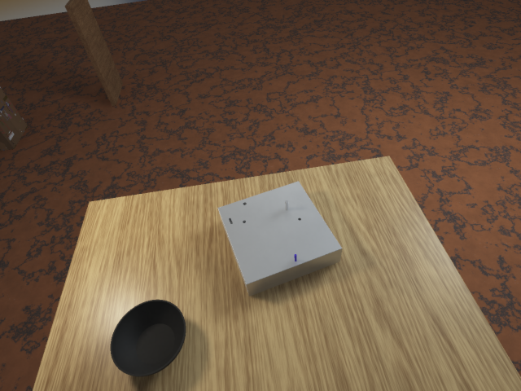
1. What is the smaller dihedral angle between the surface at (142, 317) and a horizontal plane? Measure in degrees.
50°
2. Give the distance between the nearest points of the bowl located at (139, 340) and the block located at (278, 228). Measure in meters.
0.118 meters
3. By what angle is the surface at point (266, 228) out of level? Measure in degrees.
0°
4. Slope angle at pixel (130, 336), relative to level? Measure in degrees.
45°
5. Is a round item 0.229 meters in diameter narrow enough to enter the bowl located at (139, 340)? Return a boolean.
false
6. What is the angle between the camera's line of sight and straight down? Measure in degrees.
43°
